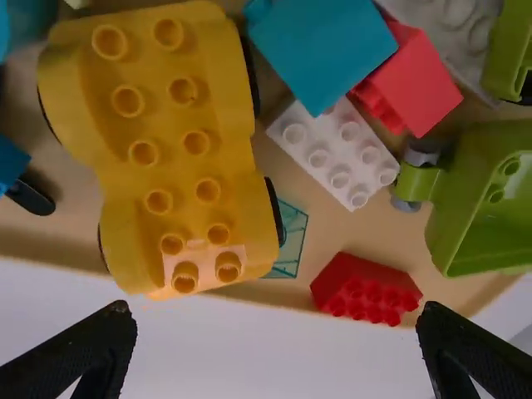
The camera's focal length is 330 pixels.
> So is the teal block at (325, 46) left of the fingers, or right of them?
In the photo, the teal block at (325, 46) is found to the right of the gripper.
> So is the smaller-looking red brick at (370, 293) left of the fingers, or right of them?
In the photo, the smaller-looking red brick at (370, 293) is found to the right of the gripper.
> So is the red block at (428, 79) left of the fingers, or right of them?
In the photo, the red block at (428, 79) is found to the right of the gripper.
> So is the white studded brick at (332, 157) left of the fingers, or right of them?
In the photo, the white studded brick at (332, 157) is found to the right of the gripper.
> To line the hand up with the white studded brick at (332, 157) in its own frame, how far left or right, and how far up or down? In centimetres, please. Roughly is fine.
Aligning the claw with the white studded brick at (332, 157) in the gripper's frame takes 2 cm to the right and 3 cm up.
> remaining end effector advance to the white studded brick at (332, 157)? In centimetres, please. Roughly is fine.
Projected onto the approach axis, the distance from the fingertips to the white studded brick at (332, 157) comes to 6 cm.
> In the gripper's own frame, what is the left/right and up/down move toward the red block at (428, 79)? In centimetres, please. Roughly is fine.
The alignment correction needed for the red block at (428, 79) in the end effector's frame is 5 cm to the right and 6 cm up.
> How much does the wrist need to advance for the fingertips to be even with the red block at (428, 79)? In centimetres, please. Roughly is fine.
In the gripper's forward direction, the gap from the tips to the red block at (428, 79) measures 4 cm.
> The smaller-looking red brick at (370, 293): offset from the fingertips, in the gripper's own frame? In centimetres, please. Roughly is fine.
The TCP reaches the smaller-looking red brick at (370, 293) after a tool-frame translation of 6 cm to the right, 6 cm down and 7 cm forward.
